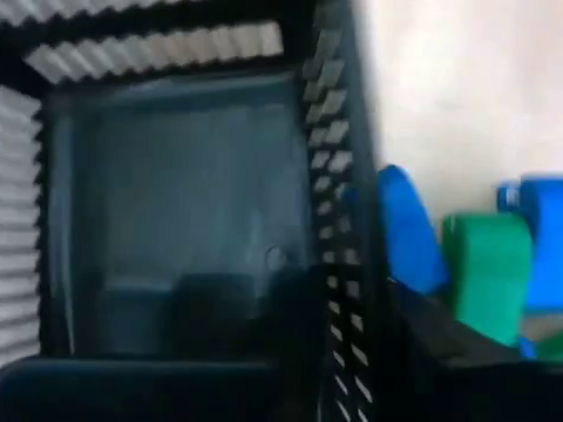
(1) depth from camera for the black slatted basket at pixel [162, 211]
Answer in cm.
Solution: 13.3 cm.
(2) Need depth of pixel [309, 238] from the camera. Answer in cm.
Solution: 12.5 cm.
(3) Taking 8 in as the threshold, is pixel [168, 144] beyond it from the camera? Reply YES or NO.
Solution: NO.
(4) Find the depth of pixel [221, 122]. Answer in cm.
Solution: 13.4 cm.
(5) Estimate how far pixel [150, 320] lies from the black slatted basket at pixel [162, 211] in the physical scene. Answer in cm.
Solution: 3.7 cm.
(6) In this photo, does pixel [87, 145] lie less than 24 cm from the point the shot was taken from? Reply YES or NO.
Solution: YES.
